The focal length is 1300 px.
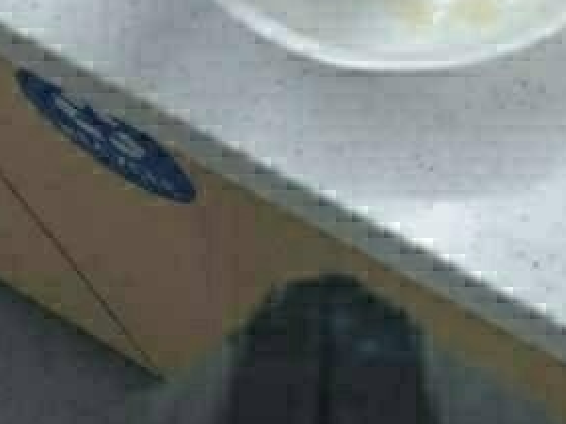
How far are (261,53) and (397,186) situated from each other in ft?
0.207

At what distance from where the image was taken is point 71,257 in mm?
924

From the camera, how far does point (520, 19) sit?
384mm

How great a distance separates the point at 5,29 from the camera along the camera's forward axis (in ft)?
1.431

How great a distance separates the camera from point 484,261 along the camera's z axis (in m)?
0.372

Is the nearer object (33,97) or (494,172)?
(494,172)

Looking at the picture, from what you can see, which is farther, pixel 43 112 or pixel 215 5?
pixel 43 112

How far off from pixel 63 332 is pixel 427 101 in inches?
38.73

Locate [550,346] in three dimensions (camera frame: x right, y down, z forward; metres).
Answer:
(0.081, 0.041, 0.388)

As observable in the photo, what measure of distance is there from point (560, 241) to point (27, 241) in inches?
25.91

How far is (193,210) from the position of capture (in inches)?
22.89

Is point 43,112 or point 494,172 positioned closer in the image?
point 494,172

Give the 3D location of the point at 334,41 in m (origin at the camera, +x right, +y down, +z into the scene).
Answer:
(0.015, -0.050, 0.378)

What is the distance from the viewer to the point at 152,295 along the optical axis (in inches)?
33.78

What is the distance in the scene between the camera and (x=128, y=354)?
1.241 metres

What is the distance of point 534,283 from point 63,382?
992 millimetres

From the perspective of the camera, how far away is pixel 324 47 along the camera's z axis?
14.56 inches

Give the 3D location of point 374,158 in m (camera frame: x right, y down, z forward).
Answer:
(0.028, -0.016, 0.391)

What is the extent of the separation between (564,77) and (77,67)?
155 mm

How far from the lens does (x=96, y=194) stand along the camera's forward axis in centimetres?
68.5

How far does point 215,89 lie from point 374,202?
0.065 m
